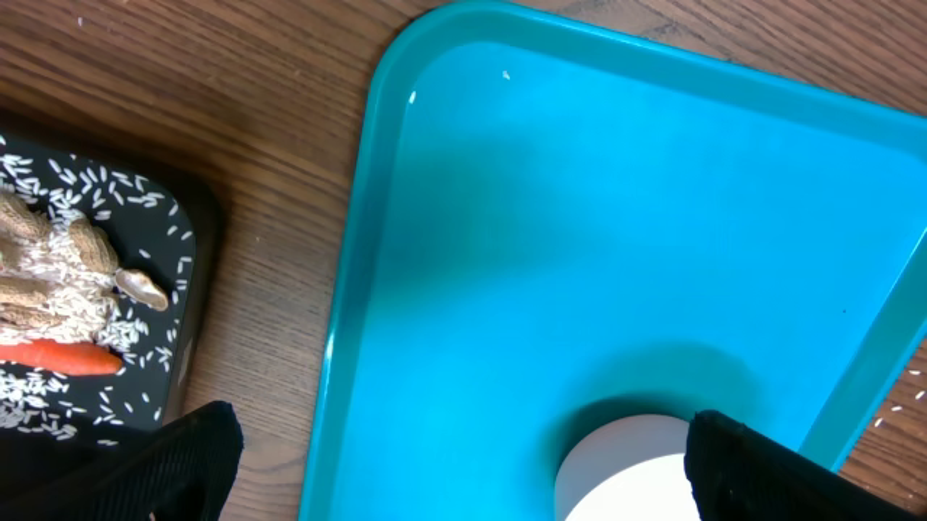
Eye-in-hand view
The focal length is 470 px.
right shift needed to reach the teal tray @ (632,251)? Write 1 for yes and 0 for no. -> 1
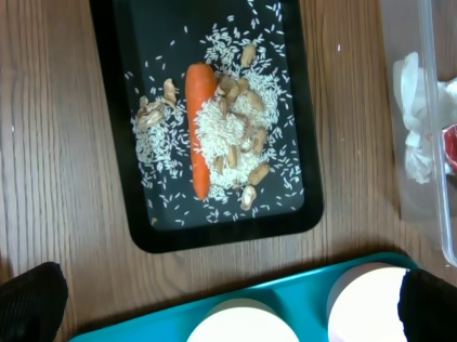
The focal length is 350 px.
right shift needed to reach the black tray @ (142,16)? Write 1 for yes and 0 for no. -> 0
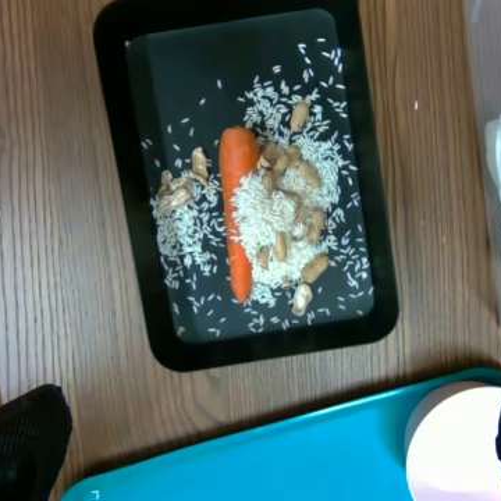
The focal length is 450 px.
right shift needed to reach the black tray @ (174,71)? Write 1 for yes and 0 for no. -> 0
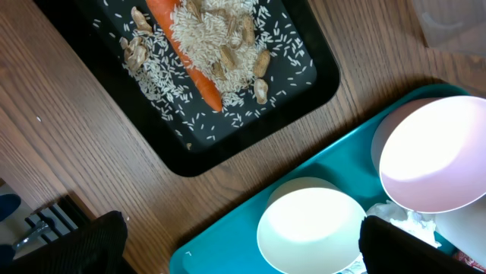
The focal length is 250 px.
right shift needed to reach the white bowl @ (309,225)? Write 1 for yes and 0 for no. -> 1
